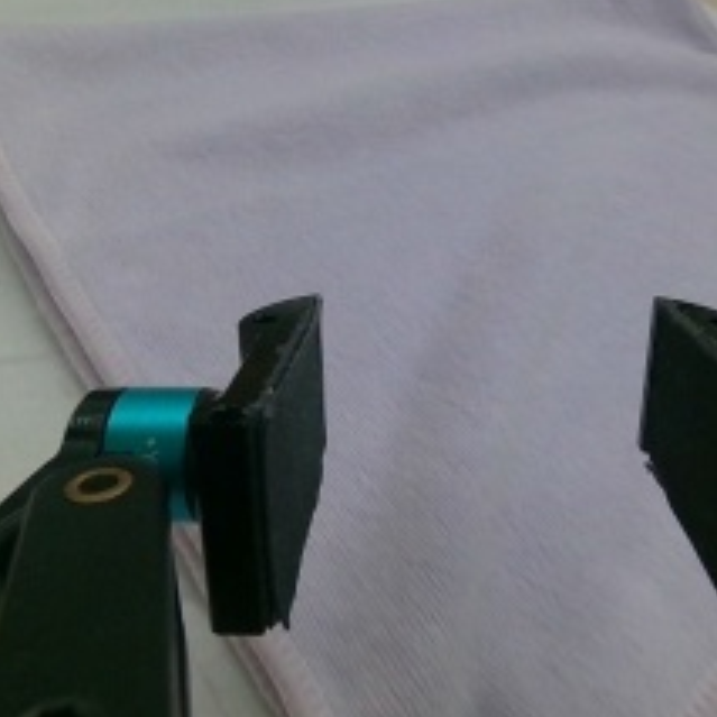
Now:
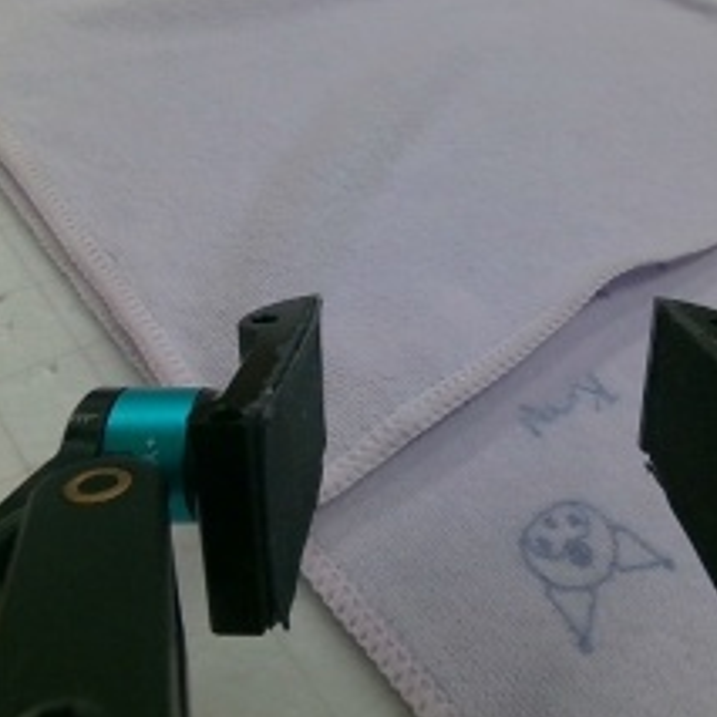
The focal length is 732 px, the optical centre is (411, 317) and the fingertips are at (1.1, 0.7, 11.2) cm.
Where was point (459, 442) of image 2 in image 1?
out of view
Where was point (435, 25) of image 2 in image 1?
[557, 152]
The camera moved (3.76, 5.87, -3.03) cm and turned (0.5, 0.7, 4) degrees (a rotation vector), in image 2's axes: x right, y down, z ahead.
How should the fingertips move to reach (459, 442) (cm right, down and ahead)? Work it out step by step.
Match in image 1: out of view, so can't triangulate
Estimated depth ~ 15.6 cm
Right of the camera = (x - centre x) * depth / focal length = (459 - 411) * 15.6 / 732 = 1.0 cm
Down from the camera = (y - centre y) * depth / focal length = (442 - 317) * 15.6 / 732 = 2.7 cm
From the fingertips = (right, down, depth) - fingertips = (1.0, 2.7, 15.6) - (1.1, 0.7, 11.2) = (-0.1, 2.0, 4.4) cm
Between the fingers? no
